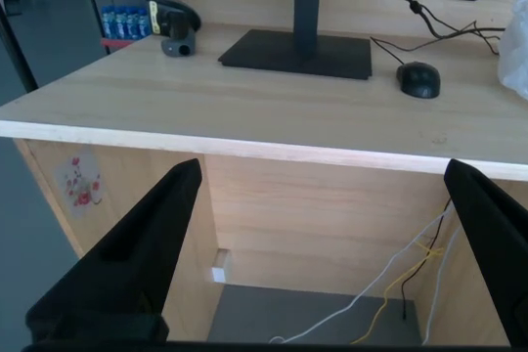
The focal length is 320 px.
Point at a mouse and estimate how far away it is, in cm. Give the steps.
Position in the image: (418, 74)
Edges: (398, 80), (439, 80)
Apparent size = 439 − 398 = 41 px
Real size ≈ 5.1 cm
Distance = focal length × real size / apparent size = 320 × 5.1 / 41 = 39.8 cm
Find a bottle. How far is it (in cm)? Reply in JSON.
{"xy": [120, 19], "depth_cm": 151.0}
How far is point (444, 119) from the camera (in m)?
0.353
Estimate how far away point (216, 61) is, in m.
0.465
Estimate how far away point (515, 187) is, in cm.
67.1
